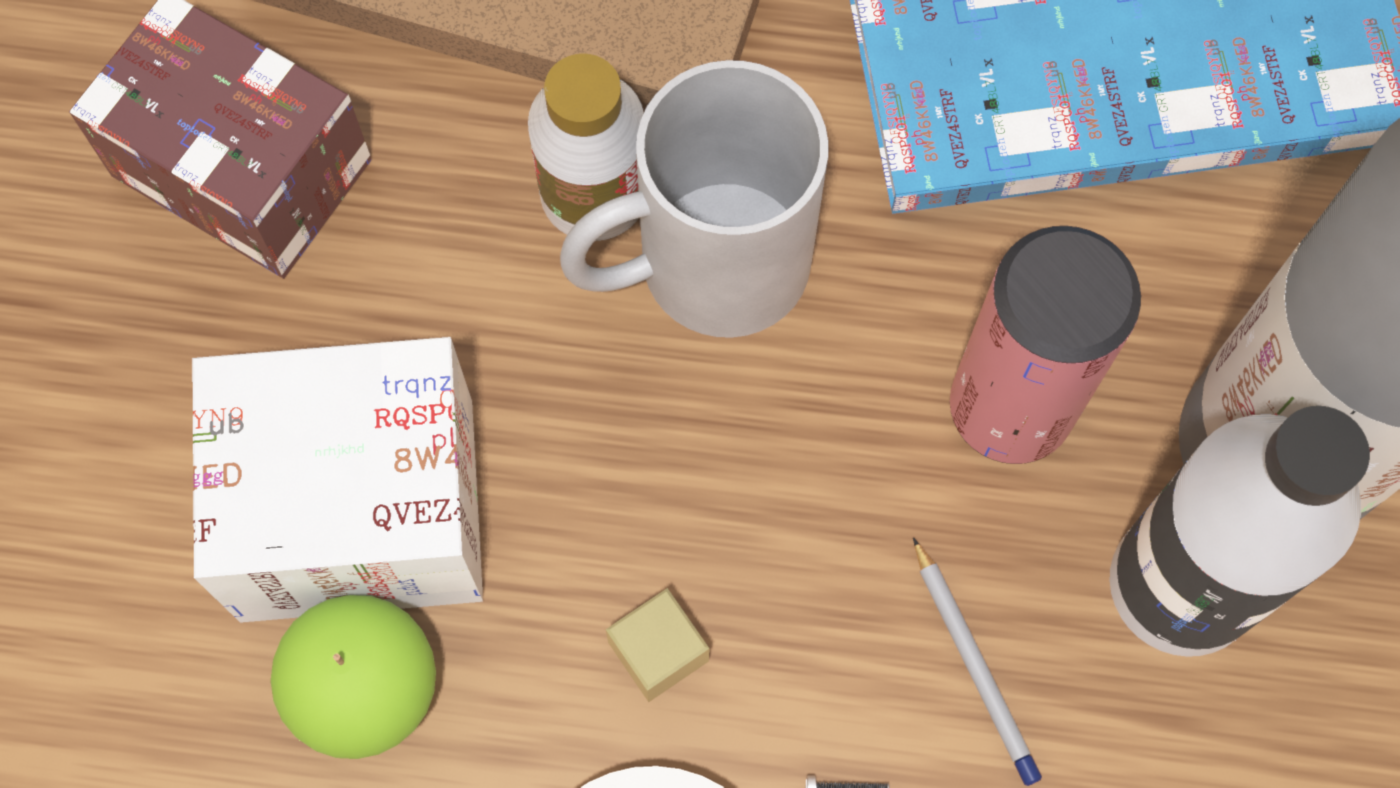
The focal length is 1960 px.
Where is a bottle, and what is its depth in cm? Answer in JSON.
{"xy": [1241, 529], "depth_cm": 66.0}
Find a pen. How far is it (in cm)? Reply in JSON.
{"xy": [977, 668], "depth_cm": 78.3}
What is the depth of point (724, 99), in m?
0.78
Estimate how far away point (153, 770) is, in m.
0.78
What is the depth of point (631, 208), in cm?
75.1
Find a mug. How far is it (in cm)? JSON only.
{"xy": [722, 176], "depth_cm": 84.7}
